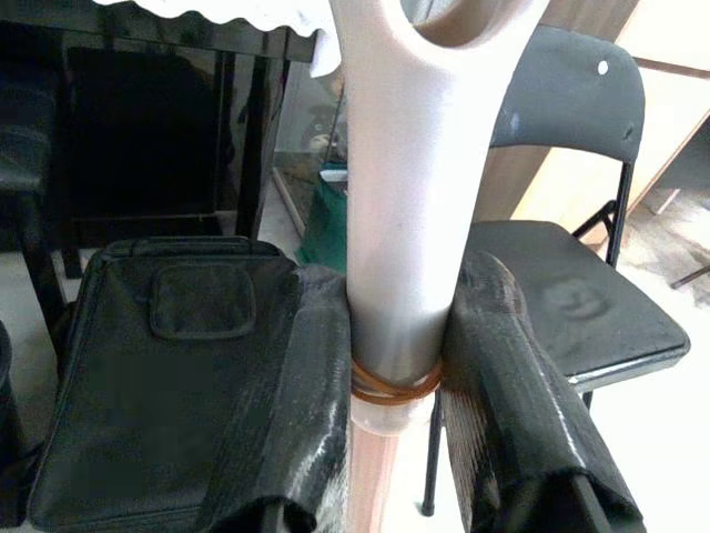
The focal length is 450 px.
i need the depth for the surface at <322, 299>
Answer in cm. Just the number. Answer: 8.7
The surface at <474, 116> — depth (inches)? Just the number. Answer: 2.7
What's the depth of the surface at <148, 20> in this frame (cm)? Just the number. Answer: 51.8
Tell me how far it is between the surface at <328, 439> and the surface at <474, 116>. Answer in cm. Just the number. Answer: 5.0
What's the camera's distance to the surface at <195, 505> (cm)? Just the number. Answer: 54.1
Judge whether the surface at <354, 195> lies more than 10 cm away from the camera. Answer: Nope.
